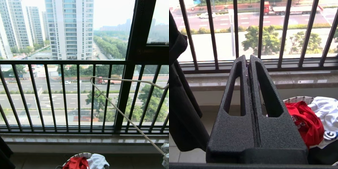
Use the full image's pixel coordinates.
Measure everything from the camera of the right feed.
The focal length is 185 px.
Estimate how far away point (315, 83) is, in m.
1.07
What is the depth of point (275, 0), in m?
0.86
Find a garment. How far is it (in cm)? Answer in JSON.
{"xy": [304, 123], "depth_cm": 71.8}
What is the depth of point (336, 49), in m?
1.09
